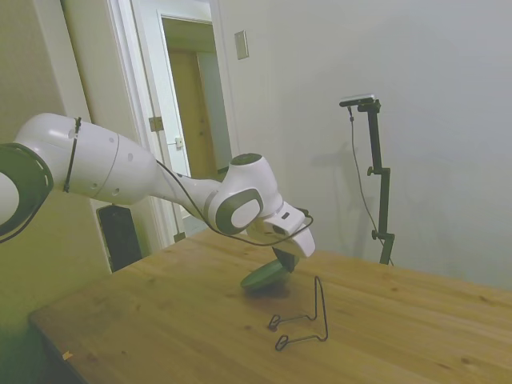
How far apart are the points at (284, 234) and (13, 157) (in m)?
0.48
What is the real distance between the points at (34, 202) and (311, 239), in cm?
52.0
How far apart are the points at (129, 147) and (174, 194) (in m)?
0.19
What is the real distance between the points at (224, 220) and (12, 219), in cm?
33.5
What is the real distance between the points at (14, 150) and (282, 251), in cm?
57.8
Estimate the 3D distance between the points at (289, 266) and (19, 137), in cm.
61.7
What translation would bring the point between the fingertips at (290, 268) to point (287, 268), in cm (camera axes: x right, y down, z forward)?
-1.0, -0.3, -1.4
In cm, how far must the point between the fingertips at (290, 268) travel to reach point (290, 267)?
2.5
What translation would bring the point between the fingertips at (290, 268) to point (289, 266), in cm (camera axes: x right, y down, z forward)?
-0.7, -1.3, -2.9
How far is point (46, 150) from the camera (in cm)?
40.5
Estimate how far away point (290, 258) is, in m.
0.80
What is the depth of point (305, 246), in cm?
69.2
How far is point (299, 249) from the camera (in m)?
0.70
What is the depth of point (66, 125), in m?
0.42
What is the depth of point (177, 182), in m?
0.65
